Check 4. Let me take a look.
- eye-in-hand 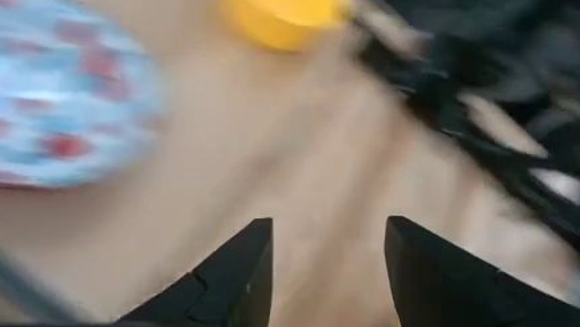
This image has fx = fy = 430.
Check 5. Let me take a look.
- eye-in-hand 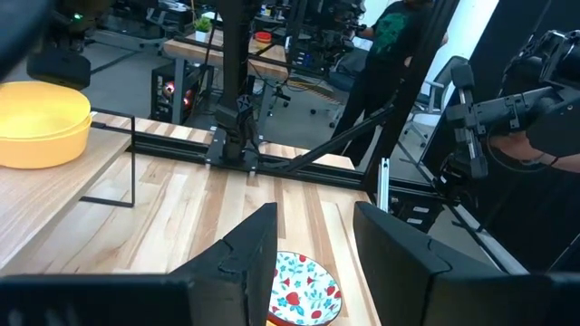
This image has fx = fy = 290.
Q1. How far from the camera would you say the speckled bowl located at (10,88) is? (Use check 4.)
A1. 25.5 centimeters.

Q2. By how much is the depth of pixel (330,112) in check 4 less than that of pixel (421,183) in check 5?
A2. 23.5 centimeters.

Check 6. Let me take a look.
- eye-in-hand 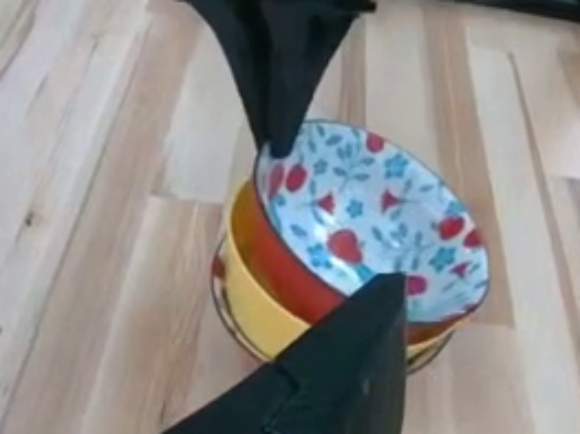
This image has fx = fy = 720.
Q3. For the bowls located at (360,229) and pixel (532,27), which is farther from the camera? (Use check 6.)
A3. Pixel (532,27).

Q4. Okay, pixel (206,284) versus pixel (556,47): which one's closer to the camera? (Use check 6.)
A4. Pixel (206,284).

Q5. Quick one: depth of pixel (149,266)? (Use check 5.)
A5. 43.9 centimeters.

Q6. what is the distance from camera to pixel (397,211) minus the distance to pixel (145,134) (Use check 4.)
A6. 29.6 centimeters.

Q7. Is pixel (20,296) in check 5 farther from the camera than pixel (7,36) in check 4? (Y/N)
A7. N.

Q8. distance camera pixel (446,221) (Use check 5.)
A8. 240.8 centimeters.

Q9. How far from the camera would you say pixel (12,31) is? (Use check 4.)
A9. 26.3 centimeters.

